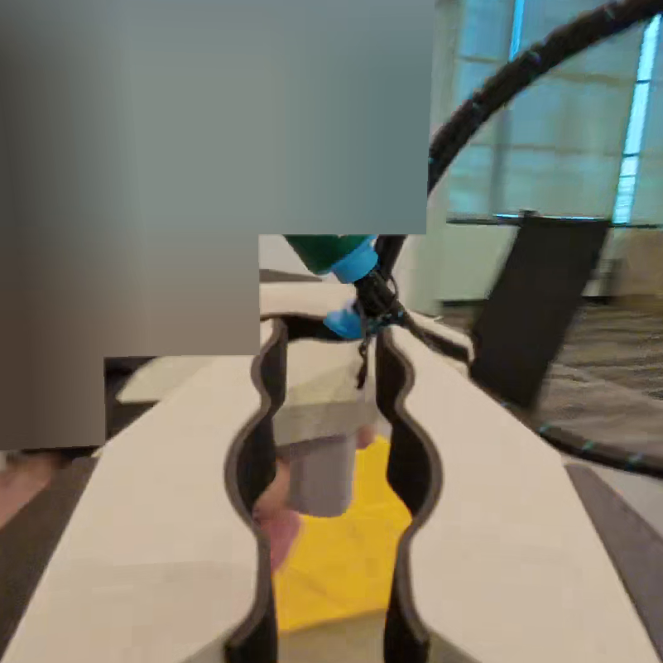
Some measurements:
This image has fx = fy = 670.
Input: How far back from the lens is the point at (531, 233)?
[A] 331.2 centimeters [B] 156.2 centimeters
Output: B
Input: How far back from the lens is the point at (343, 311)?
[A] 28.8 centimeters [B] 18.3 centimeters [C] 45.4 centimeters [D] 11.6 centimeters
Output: B
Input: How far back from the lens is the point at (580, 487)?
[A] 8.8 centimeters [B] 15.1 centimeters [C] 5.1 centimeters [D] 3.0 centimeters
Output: A
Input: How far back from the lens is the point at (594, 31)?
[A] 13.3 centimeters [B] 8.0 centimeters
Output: A
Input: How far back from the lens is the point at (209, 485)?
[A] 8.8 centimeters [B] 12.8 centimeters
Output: A
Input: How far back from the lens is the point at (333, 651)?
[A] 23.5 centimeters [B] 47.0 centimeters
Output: B
